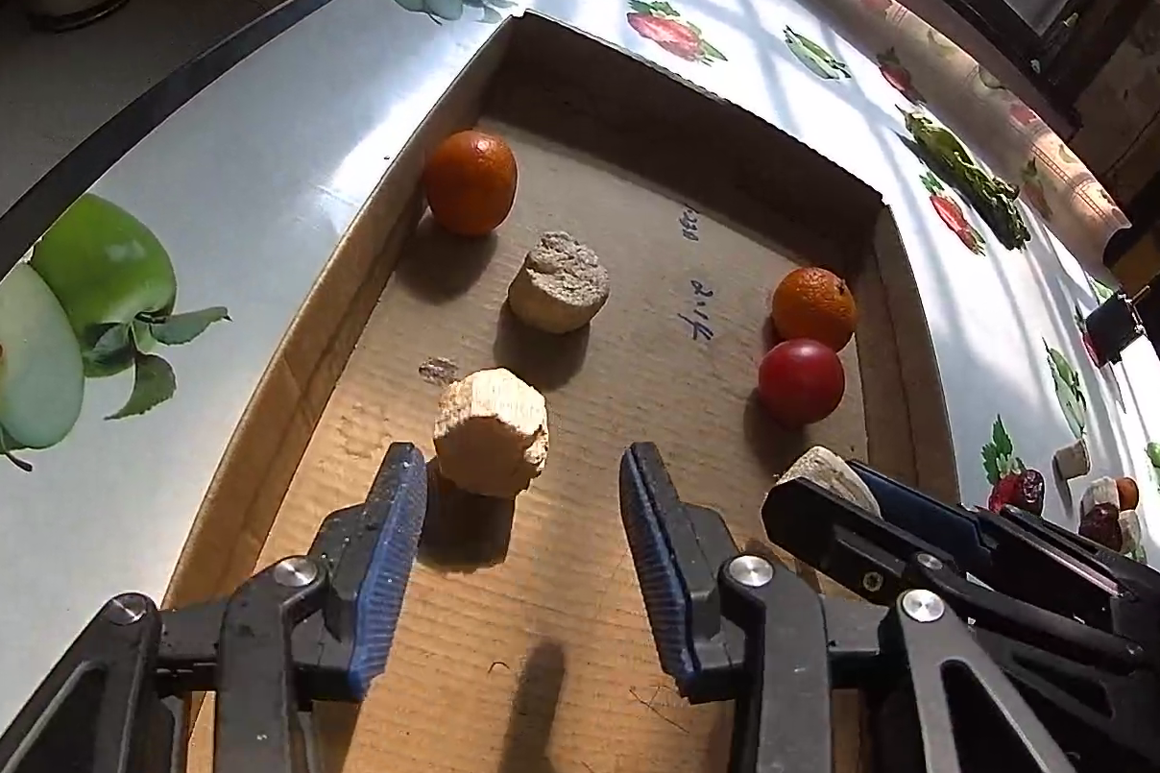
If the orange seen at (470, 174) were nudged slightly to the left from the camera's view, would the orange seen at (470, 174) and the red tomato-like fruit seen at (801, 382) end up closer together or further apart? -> further apart
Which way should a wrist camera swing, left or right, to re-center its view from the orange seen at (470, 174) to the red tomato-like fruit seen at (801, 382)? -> right
